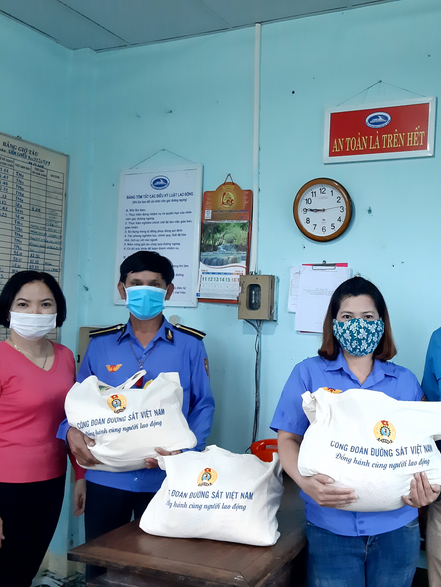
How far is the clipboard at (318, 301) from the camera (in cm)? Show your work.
Edge pixels: (321, 264), (321, 332)
Actual size ~ 30.6 cm
Apparent size = 332 - 264 = 68 px
Focal length ~ 610 px
Distance from the camera = focal length * actual size / apparent size = 610 * 30.6 / 68 = 274.5 cm
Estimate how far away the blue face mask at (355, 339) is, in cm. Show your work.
Edge pixels: (332, 331), (383, 331)
Actual size ~ 15.0 cm
Apparent size = 383 - 332 = 51 px
Distance from the camera = focal length * actual size / apparent size = 610 * 15.0 / 51 = 179.4 cm
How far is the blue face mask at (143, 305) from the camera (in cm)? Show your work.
Edge pixels: (125, 302), (164, 302)
Actual size ~ 12.8 cm
Apparent size = 164 - 125 = 39 px
Distance from the camera = focal length * actual size / apparent size = 610 * 12.8 / 39 = 200.2 cm
